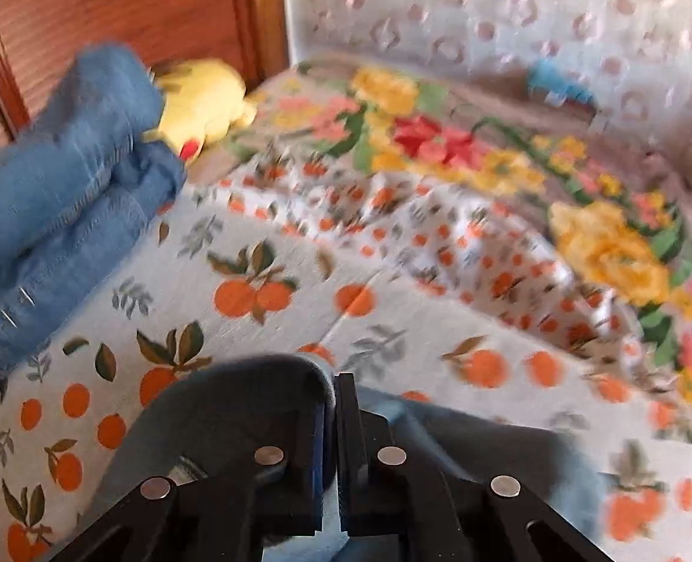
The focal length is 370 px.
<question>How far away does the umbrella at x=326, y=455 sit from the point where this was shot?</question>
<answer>Not found.</answer>
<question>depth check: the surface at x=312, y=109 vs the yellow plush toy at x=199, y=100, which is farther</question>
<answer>The surface at x=312, y=109.</answer>
